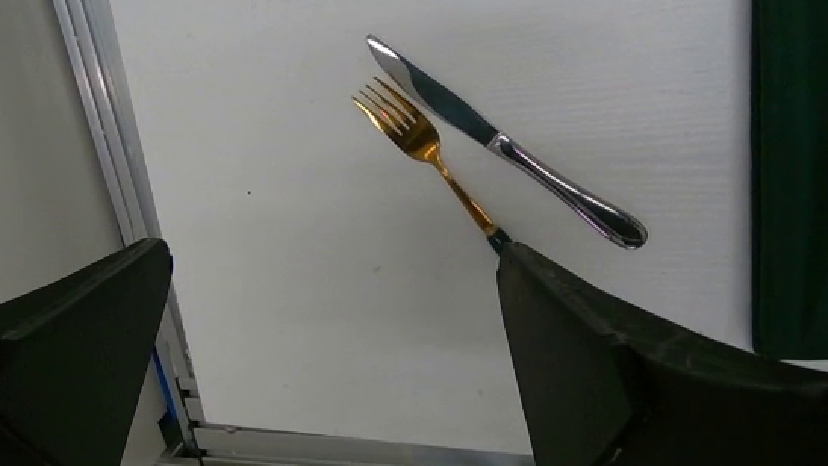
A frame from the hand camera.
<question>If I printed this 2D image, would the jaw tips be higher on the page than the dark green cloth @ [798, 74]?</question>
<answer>No</answer>
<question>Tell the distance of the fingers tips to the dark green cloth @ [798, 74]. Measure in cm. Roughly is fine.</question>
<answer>Roughly 25 centimeters</answer>
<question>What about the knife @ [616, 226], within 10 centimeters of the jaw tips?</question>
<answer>No</answer>
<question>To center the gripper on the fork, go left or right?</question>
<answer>Right</answer>
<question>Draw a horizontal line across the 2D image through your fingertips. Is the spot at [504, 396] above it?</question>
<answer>No</answer>
